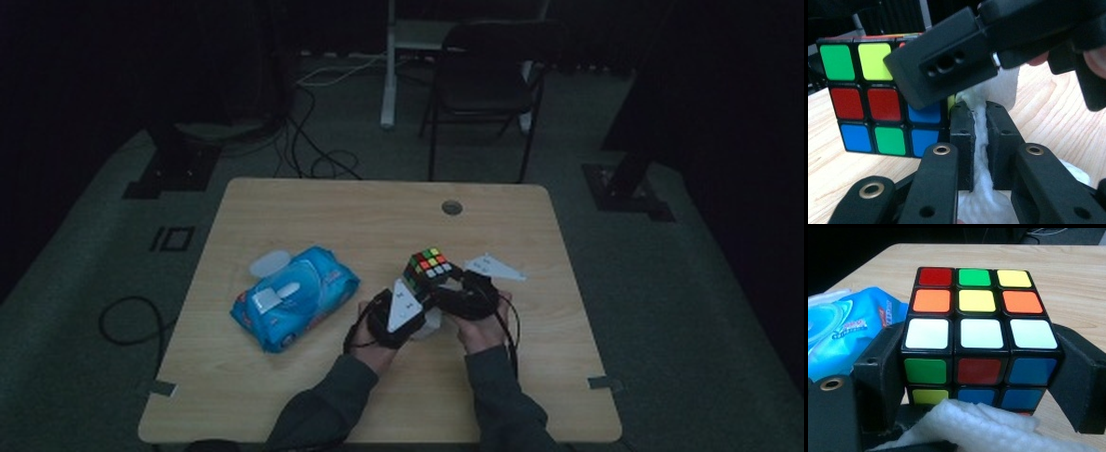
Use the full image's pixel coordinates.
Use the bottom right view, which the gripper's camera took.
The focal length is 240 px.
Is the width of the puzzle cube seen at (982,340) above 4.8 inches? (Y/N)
N
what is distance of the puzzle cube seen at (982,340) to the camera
3.0 inches
